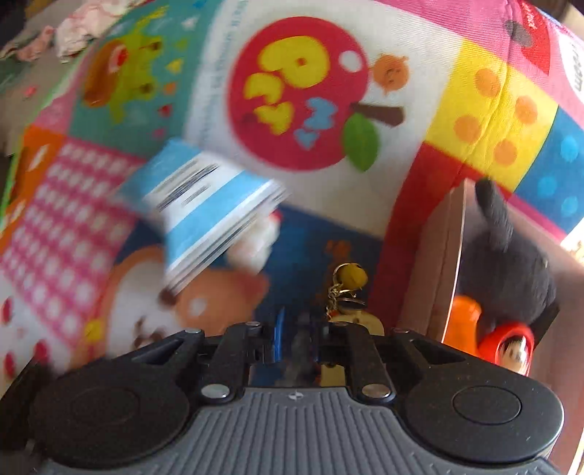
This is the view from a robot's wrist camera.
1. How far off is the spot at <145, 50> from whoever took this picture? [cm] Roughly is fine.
20 cm
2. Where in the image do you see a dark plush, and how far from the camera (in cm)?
<507, 255>, 14 cm
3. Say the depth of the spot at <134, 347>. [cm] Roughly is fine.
17 cm
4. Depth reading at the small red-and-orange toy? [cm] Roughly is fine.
14 cm
